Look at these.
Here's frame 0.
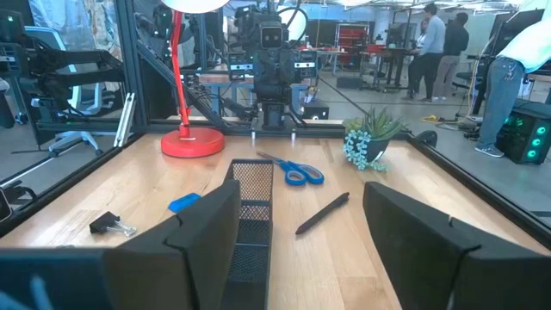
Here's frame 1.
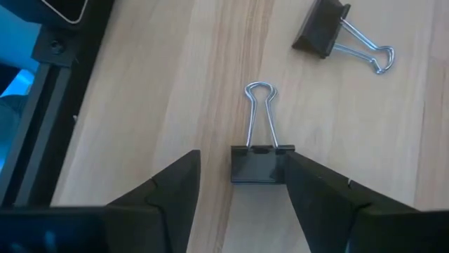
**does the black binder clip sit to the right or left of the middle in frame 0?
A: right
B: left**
B

